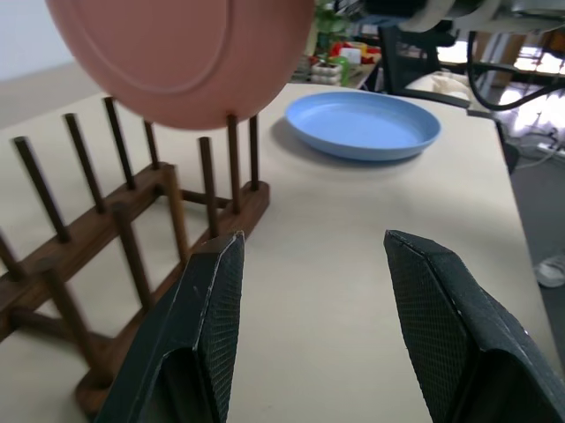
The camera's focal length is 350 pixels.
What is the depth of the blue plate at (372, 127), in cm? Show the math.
Physical size ≈ 19.0 cm
Edge pixels: (286, 116), (437, 136)
Size in pixels = sqrt((437 - 286)^2 + (136 - 116)^2) = 152 px
Depth = focal length * physical size / size in pixels = 350 * 19.0 / 152 = 43.8 cm
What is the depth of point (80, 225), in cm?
26.6
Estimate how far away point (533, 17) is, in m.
0.230
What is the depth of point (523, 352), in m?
0.058
